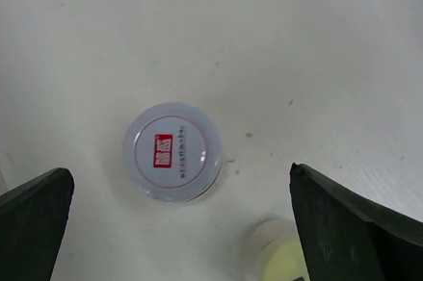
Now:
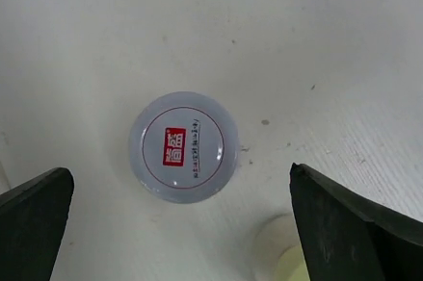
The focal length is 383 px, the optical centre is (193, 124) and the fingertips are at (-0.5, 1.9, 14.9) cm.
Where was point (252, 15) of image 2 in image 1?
[236, 39]
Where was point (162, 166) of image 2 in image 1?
[152, 169]
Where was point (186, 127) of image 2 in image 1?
[173, 133]
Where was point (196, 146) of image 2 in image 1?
[182, 150]
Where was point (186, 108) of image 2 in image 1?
[173, 116]
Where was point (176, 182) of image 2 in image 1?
[166, 182]
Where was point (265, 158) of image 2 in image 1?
[250, 168]
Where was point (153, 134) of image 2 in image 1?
[144, 140]
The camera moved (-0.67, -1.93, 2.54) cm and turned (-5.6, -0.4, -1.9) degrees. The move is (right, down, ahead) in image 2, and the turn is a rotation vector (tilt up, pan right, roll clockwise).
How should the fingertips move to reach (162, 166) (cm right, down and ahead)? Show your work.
In image 1: (152, 169)
Lens distortion: small
Without the rotation = (152, 169) rotated by (5.6, 0.4, 1.9) degrees = (154, 130)
Parallax in y = 130 - 166 = -36 px
Pixels from centre = 130 - 124 = 6 px
Depth = (focal length × move down - pixels from centre × move ahead) / parallax = (383 × (-1.93) - 6 × 2.54) / (-36) = (-739.19 - 15.24) / (-36) = -754.43 / (-36) = 21.0 cm
Right of the camera = (x - centre x) × depth / focal length = (162 - 193) × 21.0 / 383 = -1.7 cm
Down from the camera = (y - centre y) × depth / focal length = (166 - 124) × 21.0 / 383 = 2.3 cm
From the fingertips = (right, down, depth) - fingertips = (-1.7, 2.3, 21.0) - (-0.5, 1.9, 14.9) = (-1.2, 0.4, 6.1) cm
Would closing now pinch that exact spot? no
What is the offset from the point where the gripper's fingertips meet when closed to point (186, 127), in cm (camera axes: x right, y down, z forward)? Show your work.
In image 1: (173, 133)
Lens distortion: small
Without the rotation = (173, 133) rotated by (5.6, 0.4, 1.9) degrees = (176, 95)
Parallax in y = 95 - 127 = -32 px
Pixels from centre = 95 - 124 = -29 px
Depth = (focal length × move down - pixels from centre × move ahead) / parallax = (383 × (-1.93) - (-29) × 2.54) / (-32) = (-739.19 - (-73.66)) / (-32) = -665.53 / (-32) = 20.8 cm
Right of the camera = (x - centre x) × depth / focal length = (186 - 193) × 20.8 / 383 = -0.4 cm
Down from the camera = (y - centre y) × depth / focal length = (127 - 124) × 20.8 / 383 = 0.2 cm
From the fingertips = (right, down, depth) - fingertips = (-0.4, 0.2, 20.8) - (-0.5, 1.9, 14.9) = (0.1, -1.7, 5.9) cm
Would closing now pinch that exact spot? no
